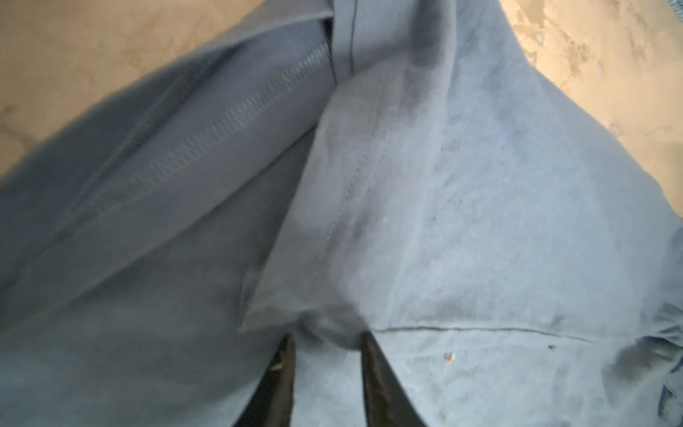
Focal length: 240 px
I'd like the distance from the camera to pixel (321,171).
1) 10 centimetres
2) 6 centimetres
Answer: 1)
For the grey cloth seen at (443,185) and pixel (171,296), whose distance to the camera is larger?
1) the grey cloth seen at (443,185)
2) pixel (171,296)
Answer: 1)
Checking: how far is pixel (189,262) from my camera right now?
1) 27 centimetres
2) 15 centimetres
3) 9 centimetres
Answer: 3)
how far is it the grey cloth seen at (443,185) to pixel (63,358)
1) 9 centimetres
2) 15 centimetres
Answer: 2)
